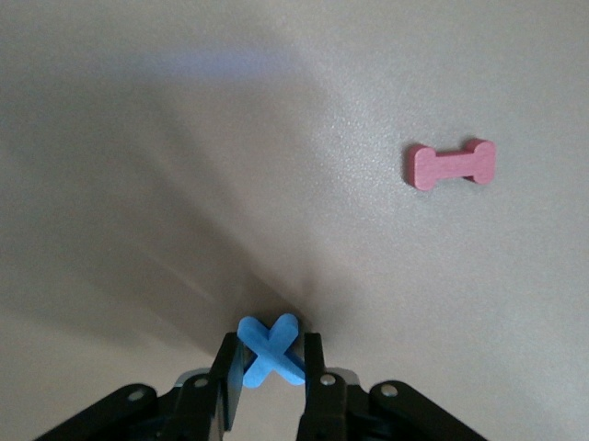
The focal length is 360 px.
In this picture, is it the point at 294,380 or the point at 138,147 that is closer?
the point at 138,147

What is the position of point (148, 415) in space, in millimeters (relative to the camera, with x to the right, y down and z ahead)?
(-44, 58, 105)

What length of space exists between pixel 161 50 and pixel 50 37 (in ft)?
0.12

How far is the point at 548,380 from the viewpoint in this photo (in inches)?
6.87

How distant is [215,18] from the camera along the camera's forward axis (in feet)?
0.40

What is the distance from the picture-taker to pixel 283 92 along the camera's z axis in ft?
0.43

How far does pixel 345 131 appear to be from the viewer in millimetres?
135

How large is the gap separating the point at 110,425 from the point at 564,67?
0.19 m

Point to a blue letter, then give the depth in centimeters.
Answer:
(271, 350), 14.8 centimeters

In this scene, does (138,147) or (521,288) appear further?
(521,288)

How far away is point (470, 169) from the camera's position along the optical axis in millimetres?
137

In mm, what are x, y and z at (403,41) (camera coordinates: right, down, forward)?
(38, -65, 127)

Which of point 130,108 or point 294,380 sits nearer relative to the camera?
point 130,108

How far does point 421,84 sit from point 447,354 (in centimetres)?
12.1

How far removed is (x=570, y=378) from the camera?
6.88 inches

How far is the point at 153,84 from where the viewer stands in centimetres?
12.6

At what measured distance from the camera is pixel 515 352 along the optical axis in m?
0.17

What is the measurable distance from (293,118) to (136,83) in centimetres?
5.7
